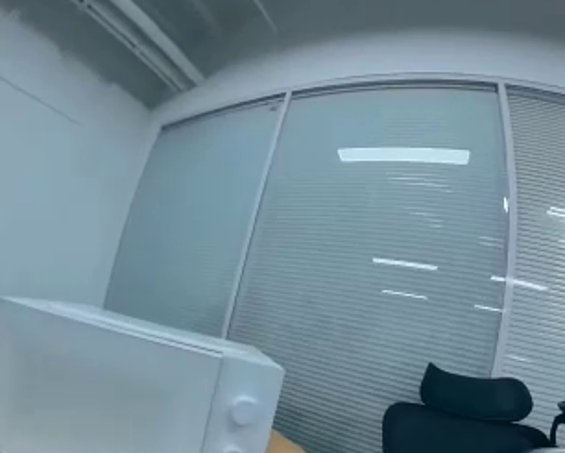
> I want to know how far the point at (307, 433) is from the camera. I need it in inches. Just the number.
32.8
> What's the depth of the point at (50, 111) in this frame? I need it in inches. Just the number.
63.1
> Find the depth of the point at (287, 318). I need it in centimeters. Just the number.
108.3
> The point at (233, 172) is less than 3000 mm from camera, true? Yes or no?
Yes.
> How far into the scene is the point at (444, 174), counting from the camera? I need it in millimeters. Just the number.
1088
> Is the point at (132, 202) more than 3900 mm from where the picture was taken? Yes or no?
No.
